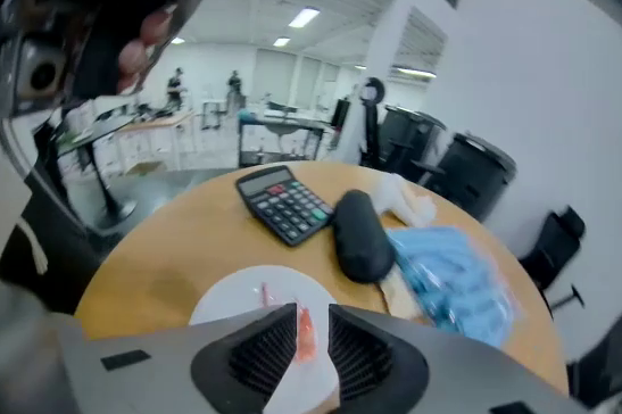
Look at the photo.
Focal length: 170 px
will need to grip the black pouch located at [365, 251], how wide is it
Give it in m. 0.062 meters
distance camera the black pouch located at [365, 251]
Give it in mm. 181 millimeters
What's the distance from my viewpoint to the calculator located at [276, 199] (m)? 0.268 meters
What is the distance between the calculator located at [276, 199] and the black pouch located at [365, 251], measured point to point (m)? 0.159 meters
